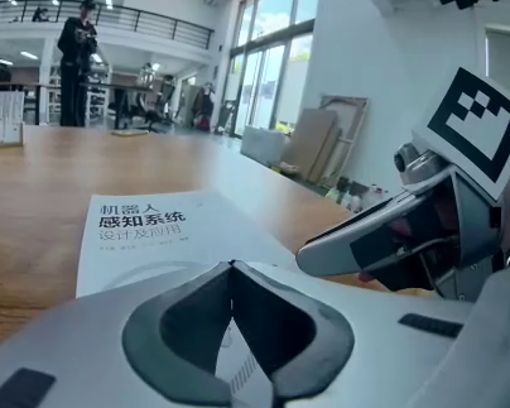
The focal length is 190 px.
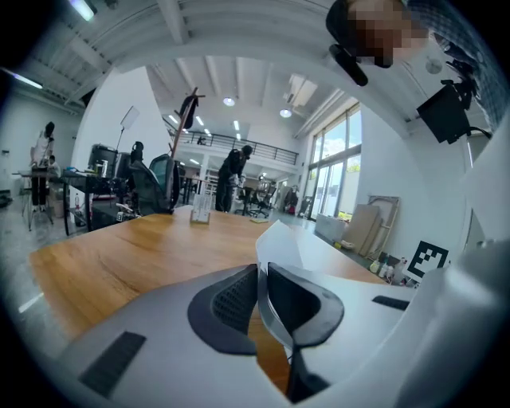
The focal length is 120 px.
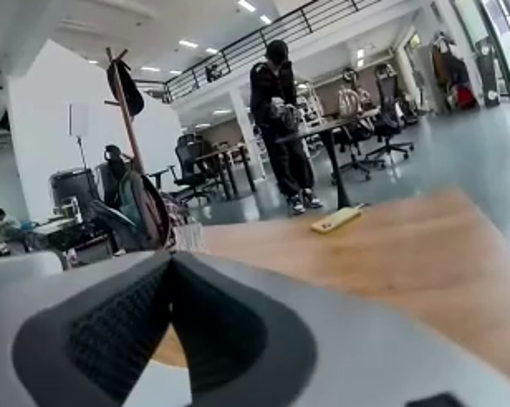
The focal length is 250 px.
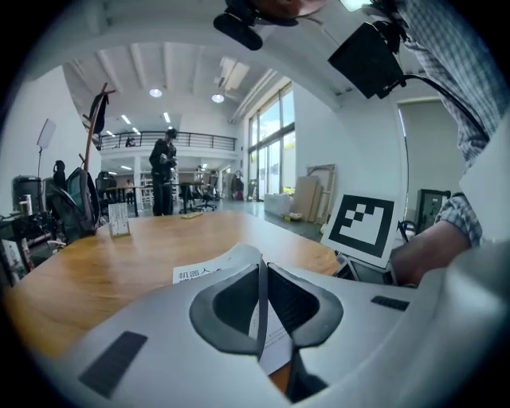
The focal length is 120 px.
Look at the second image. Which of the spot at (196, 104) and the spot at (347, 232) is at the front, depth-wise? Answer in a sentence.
The nearer one is the spot at (196, 104).
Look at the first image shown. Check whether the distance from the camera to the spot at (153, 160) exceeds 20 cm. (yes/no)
Yes
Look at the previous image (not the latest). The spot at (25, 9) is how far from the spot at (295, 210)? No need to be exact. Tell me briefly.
Roughly 320 cm in a straight line.
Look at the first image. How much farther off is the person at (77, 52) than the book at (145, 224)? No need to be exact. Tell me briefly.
Close to 71 cm.
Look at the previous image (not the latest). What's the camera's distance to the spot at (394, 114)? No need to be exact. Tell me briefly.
About 276 cm from the camera.
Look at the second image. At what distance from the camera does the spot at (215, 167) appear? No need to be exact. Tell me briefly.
562 cm from the camera.
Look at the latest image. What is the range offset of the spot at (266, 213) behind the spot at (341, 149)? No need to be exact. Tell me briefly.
Around 111 cm, I think.
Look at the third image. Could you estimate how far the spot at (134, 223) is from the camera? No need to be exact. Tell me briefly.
92 cm or so.
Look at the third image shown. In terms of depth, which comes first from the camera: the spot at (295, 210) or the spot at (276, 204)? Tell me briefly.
Going with the spot at (295, 210).
